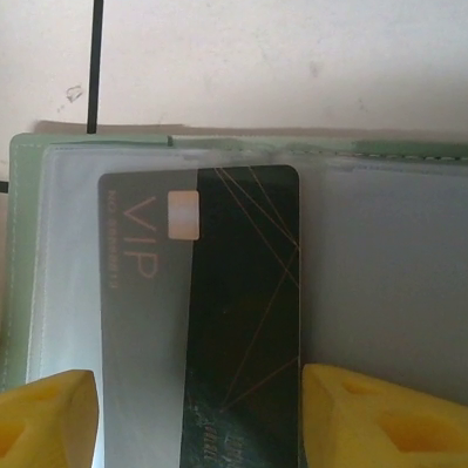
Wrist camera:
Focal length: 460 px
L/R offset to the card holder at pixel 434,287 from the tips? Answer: 1.7 inches right
